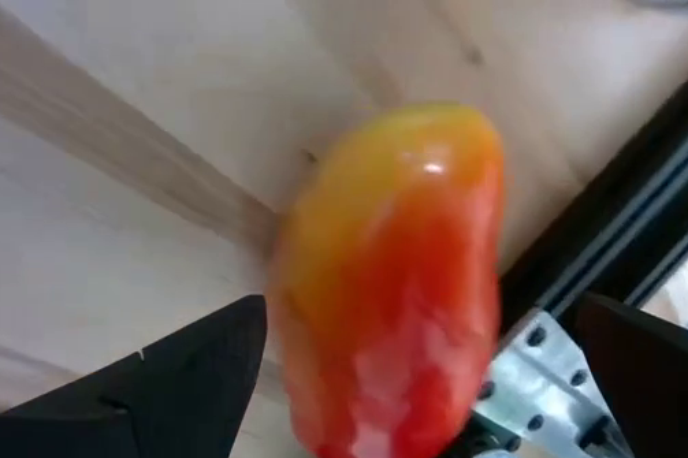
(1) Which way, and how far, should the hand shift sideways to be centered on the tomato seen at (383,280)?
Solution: Roughly 0.5 in to the left for the tomato seen at (383,280).
